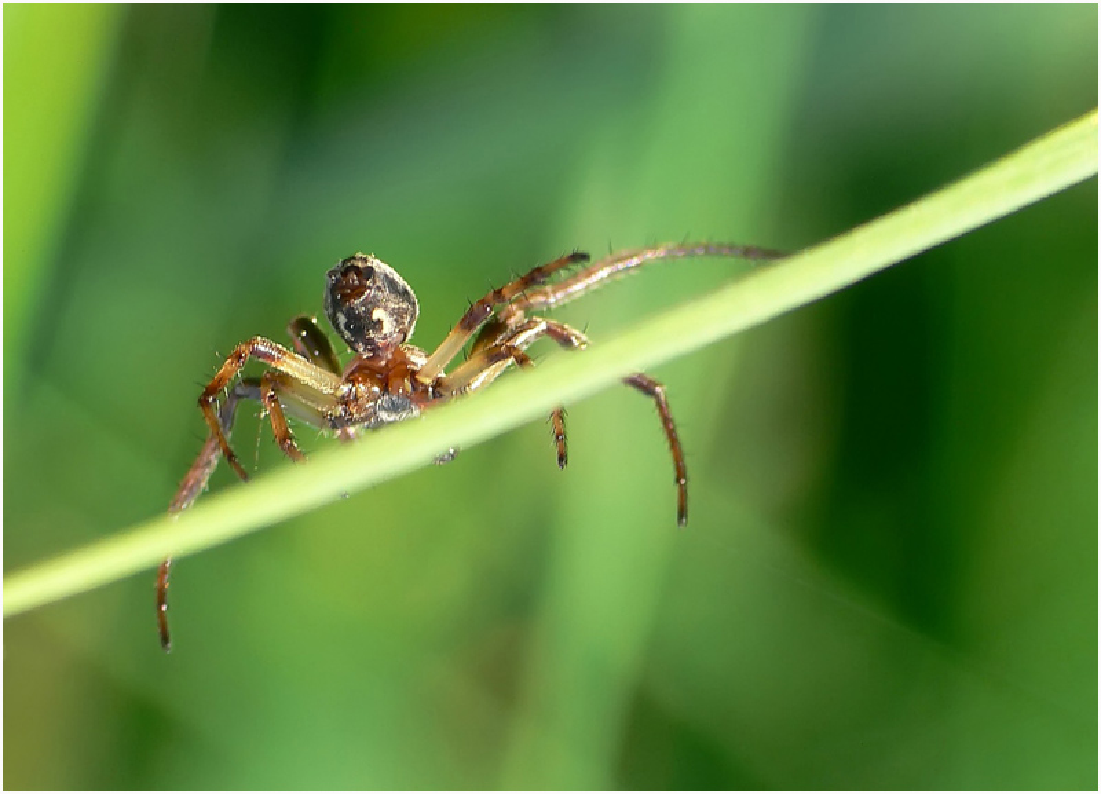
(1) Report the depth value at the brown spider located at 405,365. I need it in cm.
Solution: 5.0
